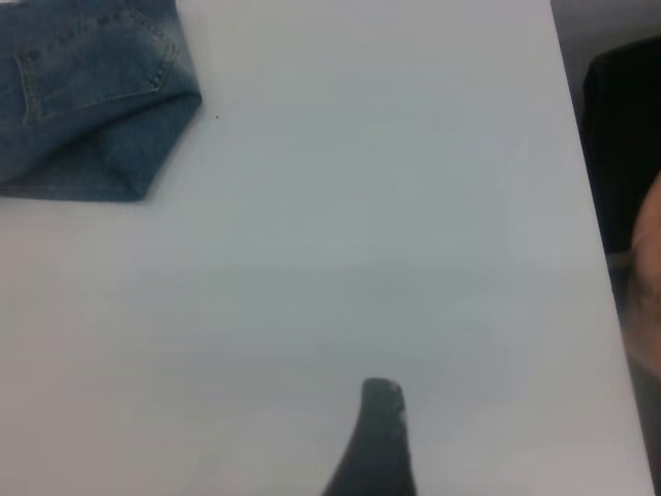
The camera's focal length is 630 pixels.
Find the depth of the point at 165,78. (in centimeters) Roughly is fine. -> approximately 56 cm
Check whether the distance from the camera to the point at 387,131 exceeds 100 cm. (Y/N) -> N
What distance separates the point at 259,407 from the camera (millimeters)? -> approximately 438 mm
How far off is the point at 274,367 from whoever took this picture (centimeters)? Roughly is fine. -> approximately 45 cm
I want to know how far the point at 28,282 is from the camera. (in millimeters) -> approximately 493 mm
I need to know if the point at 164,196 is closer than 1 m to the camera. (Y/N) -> Y
